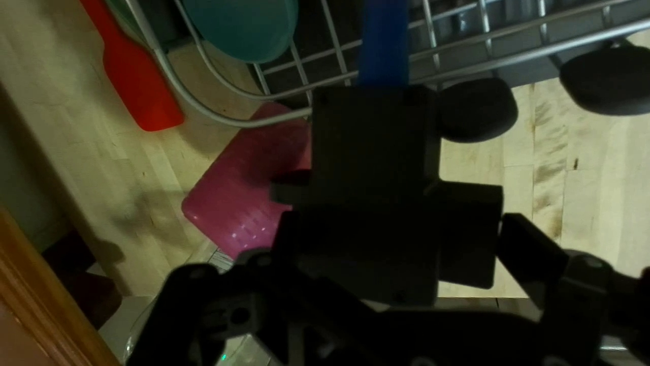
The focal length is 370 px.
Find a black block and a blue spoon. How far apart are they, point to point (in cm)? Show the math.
Black block: pixel (372, 148), depth ≈ 14.6 cm
Blue spoon: pixel (384, 42), depth ≈ 16.6 cm
Difference in the image plane ≈ 4.9 cm
Depth difference = 16.6 − 14.6 = 2.0 cm
Straight-line distance = √(difference in the image plane² + depth difference²) = √(4.9² + 2.0²) = 5.3 cm
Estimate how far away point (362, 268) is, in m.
0.152
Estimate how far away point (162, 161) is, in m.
0.402
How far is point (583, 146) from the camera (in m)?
0.295
